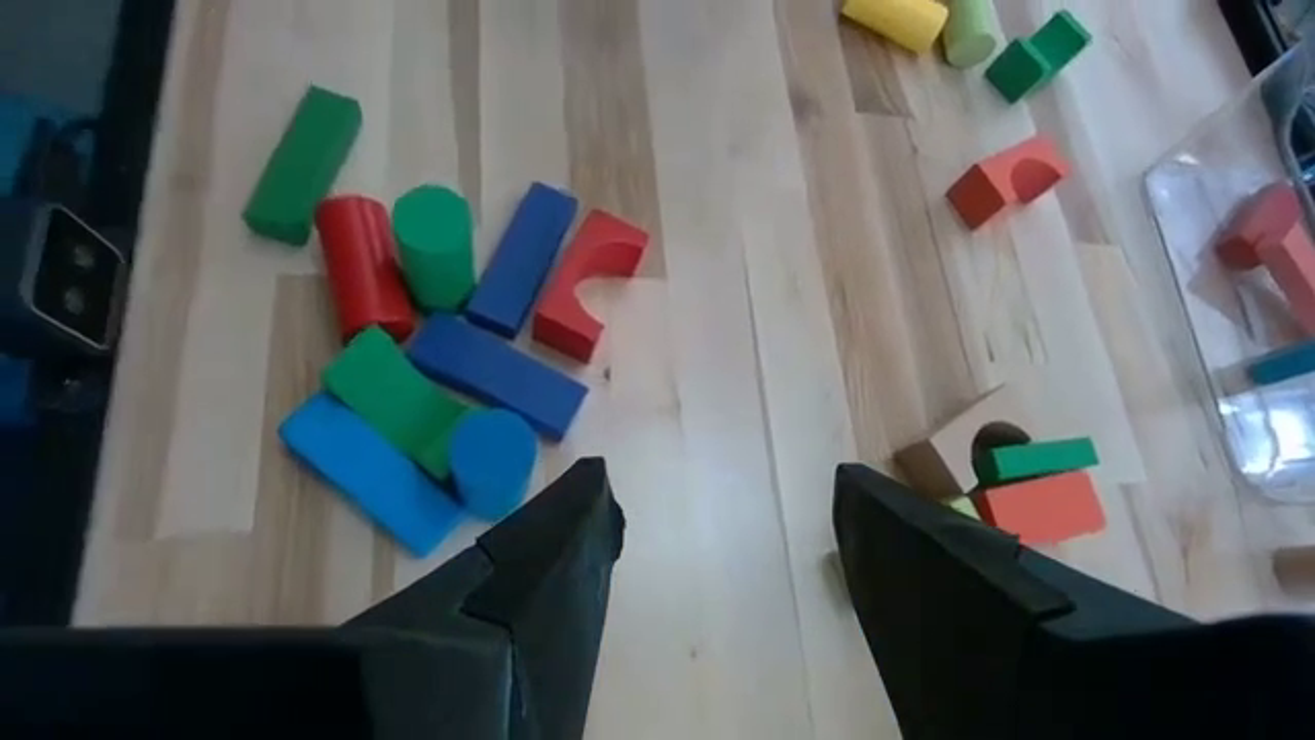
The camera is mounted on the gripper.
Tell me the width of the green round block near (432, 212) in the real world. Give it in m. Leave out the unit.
0.027

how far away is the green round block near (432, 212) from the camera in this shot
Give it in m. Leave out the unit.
0.253

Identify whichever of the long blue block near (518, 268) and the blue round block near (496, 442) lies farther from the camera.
long blue block

